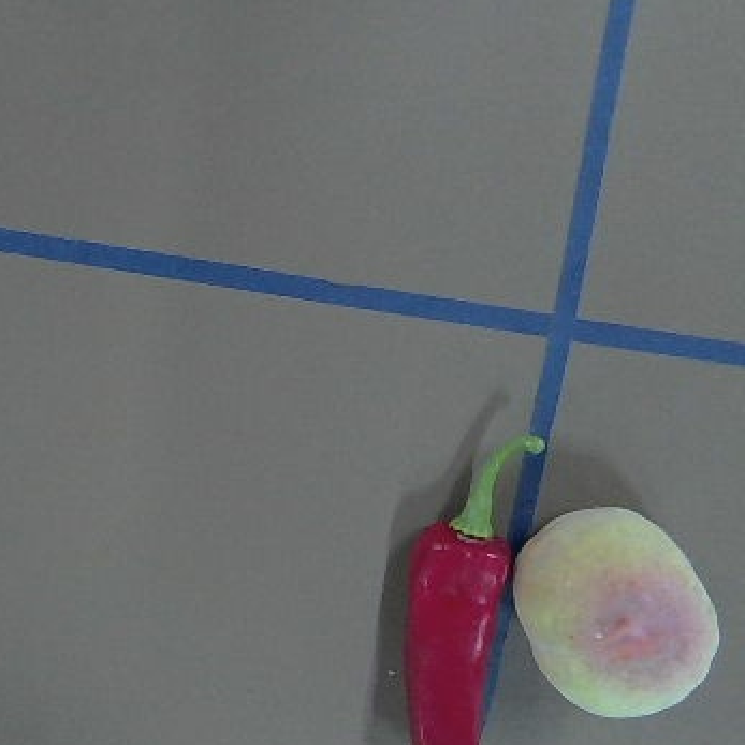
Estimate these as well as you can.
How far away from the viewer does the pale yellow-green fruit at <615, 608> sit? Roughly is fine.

roughly 38 centimeters

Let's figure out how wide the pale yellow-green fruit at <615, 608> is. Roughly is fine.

roughly 7 centimeters

